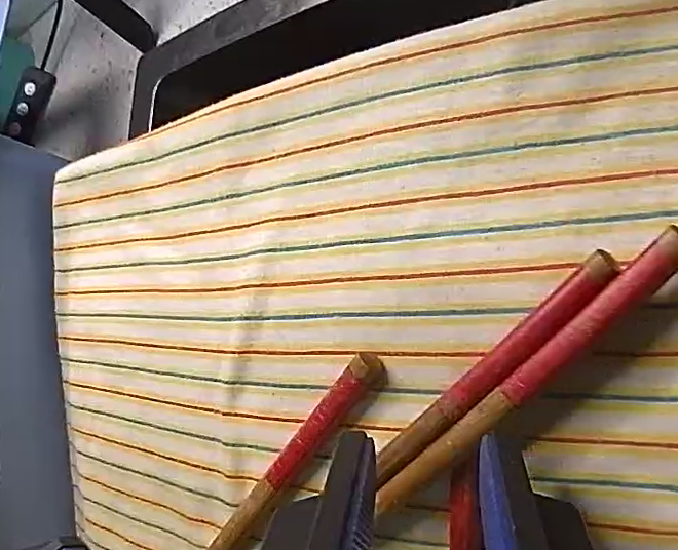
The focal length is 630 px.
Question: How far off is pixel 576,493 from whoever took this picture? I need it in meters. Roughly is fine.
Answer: Close to 0.12 m.

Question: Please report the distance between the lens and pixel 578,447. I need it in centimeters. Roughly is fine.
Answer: Pixel 578,447 sits about 12 cm away.

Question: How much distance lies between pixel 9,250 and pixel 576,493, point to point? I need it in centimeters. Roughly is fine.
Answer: Roughly 23 cm.

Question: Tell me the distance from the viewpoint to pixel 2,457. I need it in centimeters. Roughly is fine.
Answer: Looks like 23 cm.

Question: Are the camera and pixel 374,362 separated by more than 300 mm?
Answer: no

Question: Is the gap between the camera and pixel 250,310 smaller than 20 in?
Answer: yes

